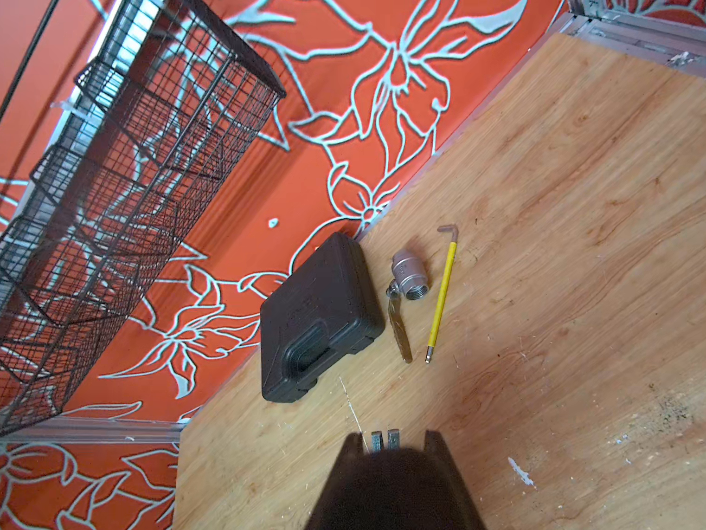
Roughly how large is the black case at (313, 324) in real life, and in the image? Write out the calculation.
Real size ≈ 24.4 cm
Endpoints: (261, 374), (368, 272)
Apparent size = √((368 - 261)² + (374 - 272)²) = 148 px
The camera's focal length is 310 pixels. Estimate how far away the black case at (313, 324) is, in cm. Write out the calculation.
Distance from the camera = focal length × real size / apparent size = 310 × 24.4 / 148 = 51.1 cm
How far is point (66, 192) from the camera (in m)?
0.40
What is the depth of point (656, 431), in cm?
25.7
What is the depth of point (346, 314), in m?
0.45
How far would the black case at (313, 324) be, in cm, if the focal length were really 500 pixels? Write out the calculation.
Distance from the camera = focal length × real size / apparent size = 500 × 24.4 / 148 = 82.4 cm
